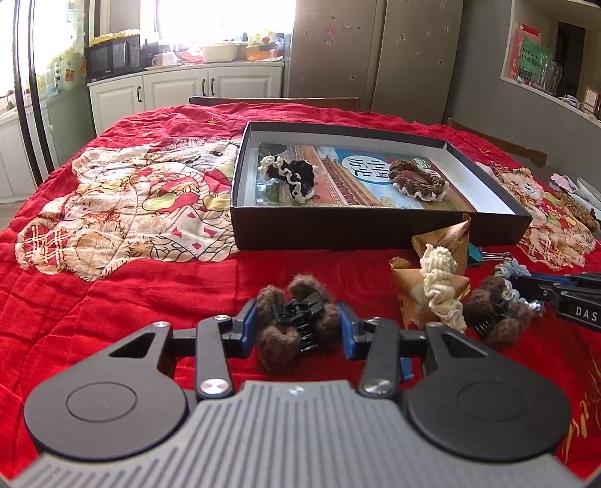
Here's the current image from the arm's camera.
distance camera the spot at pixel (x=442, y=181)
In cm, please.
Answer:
30
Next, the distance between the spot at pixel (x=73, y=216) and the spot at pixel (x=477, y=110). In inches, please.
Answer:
66
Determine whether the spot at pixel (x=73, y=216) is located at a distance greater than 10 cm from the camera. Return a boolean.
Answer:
True
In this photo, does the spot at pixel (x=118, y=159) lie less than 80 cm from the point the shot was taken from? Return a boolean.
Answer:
True
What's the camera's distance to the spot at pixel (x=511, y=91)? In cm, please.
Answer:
90
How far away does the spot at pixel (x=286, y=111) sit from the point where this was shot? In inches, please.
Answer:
21
